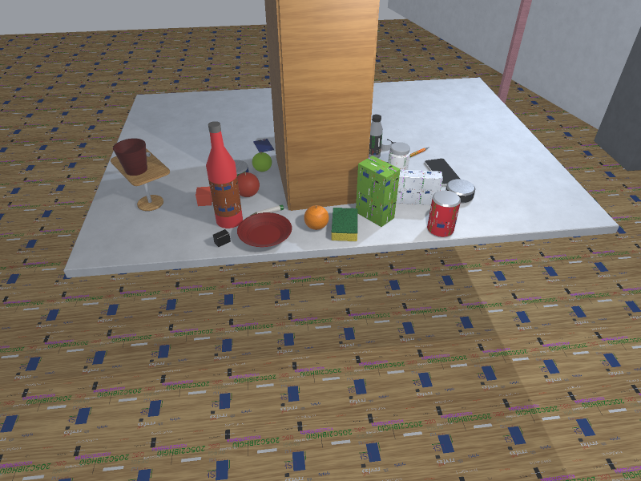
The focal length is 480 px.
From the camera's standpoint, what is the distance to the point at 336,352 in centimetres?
200.5

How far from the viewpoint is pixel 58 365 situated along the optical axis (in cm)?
195.9

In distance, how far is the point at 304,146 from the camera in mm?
1283

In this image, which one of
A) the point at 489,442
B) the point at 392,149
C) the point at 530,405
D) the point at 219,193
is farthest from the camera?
the point at 530,405

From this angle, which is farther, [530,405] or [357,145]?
[530,405]

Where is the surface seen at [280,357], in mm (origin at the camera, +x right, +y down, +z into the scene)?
(-168, 483, 1988)

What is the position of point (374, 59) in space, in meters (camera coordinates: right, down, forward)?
(0.132, -0.441, 1.170)

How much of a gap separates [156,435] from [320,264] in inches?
42.10

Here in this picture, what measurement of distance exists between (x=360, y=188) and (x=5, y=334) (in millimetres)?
1747

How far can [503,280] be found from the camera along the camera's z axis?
2318 mm

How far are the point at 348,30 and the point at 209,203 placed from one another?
2.074 feet

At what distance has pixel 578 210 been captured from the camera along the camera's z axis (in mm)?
1410

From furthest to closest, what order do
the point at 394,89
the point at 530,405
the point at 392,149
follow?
the point at 394,89, the point at 530,405, the point at 392,149

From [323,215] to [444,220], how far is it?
1.061 feet

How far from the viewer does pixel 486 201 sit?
1444 mm

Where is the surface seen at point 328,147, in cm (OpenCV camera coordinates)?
(2.1, -25.1, 130.0)

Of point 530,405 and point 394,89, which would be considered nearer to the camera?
point 530,405

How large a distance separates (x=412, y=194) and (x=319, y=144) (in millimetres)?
324

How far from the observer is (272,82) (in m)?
1.42

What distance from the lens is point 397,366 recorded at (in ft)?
6.40

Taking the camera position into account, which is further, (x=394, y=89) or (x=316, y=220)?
(x=394, y=89)

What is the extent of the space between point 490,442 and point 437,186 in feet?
3.18

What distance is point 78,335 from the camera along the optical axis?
2.08 meters
